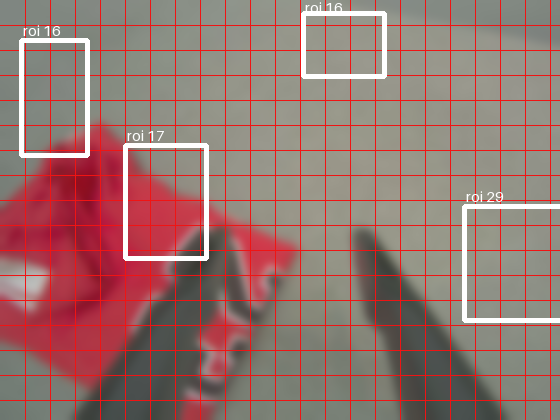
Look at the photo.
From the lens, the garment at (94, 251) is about 22.3 cm away.
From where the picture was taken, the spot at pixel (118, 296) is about 22.2 cm away.
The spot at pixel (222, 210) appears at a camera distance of 24.2 cm.
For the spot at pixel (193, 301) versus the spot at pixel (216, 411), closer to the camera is the spot at pixel (193, 301).
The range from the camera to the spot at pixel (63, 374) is 22.3 cm.
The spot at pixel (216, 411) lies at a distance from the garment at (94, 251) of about 14.0 cm.
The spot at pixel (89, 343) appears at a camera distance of 21.7 cm.
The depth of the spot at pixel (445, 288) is 20.2 cm.
